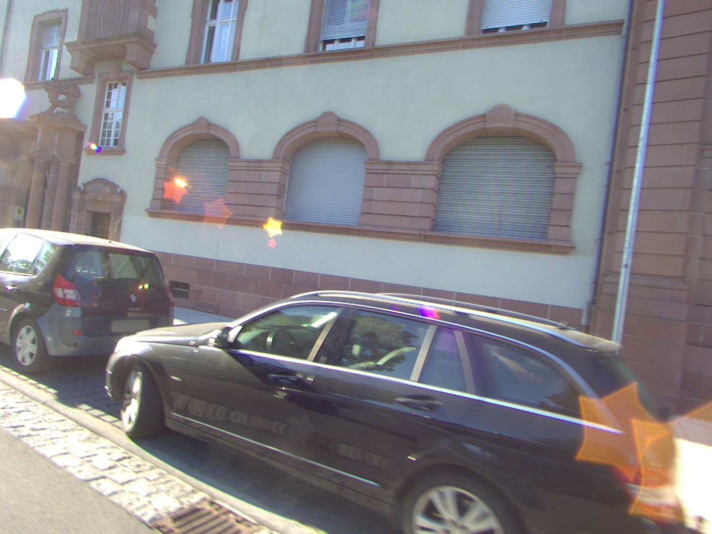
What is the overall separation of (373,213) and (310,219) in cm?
188

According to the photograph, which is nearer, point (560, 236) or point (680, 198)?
point (680, 198)

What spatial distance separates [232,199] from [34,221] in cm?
752

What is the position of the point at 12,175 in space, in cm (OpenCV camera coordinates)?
(-1258, -324, 1545)

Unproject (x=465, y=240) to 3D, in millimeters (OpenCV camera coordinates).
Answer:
(2286, -524, 9410)

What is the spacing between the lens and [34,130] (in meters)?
14.8

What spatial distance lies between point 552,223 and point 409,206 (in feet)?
9.42

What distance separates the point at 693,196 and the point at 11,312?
10.0 m

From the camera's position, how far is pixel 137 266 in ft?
20.6

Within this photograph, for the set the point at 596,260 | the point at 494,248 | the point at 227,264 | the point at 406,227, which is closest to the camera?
the point at 596,260

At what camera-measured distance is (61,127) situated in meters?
14.0

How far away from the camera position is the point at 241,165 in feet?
38.3

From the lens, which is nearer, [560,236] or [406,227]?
[560,236]

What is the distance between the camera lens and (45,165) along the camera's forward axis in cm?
1424

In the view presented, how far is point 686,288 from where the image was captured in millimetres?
7318

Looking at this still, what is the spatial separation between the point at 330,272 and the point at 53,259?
6.28 metres

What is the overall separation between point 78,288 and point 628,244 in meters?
8.08

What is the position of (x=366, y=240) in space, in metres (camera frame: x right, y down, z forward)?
(0.24, -0.60, 10.25)

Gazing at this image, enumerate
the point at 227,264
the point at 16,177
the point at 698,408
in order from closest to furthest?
the point at 698,408
the point at 227,264
the point at 16,177

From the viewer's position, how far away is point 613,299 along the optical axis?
7.80 m

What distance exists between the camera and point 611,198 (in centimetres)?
822

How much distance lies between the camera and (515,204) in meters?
9.45
